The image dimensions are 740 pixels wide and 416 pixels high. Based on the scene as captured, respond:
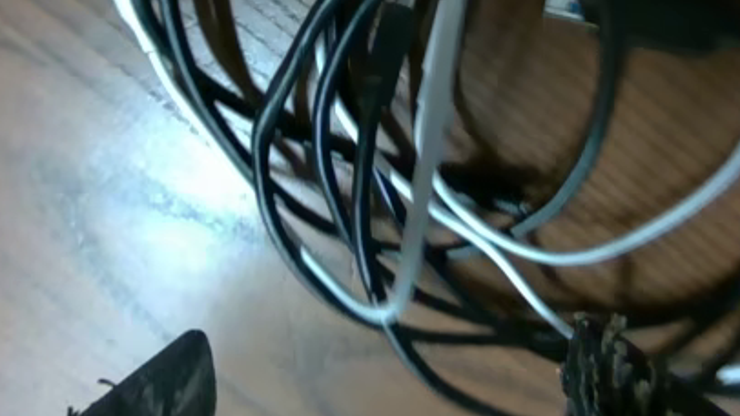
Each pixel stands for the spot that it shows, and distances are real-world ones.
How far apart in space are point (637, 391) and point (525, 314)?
120 mm

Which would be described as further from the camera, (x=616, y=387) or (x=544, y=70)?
(x=544, y=70)

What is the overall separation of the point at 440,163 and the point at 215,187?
0.068 m

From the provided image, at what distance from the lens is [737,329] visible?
0.182 m

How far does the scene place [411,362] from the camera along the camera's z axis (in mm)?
198

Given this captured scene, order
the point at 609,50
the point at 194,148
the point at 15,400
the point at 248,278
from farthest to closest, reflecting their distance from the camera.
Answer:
the point at 15,400
the point at 248,278
the point at 194,148
the point at 609,50

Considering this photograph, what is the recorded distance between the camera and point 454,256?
7.10 inches

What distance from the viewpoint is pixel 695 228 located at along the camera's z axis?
0.167 metres

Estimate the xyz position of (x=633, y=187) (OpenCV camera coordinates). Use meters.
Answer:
(0.073, -0.006, 0.163)

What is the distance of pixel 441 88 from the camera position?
15.4cm

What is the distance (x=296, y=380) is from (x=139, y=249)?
0.071 meters

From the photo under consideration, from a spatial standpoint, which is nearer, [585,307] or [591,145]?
[591,145]

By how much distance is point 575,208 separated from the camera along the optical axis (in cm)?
16.8

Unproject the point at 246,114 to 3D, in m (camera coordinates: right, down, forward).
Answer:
(-0.035, -0.027, 0.166)

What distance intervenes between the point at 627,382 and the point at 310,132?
114 millimetres

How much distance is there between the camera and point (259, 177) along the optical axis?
0.544 ft

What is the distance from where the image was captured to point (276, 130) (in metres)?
0.167

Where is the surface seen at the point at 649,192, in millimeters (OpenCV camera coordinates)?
(78, -4, 164)

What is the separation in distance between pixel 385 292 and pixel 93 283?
3.96 inches

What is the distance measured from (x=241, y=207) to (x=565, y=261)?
0.098 meters

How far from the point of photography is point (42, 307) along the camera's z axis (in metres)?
0.212

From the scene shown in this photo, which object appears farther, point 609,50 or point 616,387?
point 609,50

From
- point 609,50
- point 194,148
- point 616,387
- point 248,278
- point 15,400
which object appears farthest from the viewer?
point 15,400
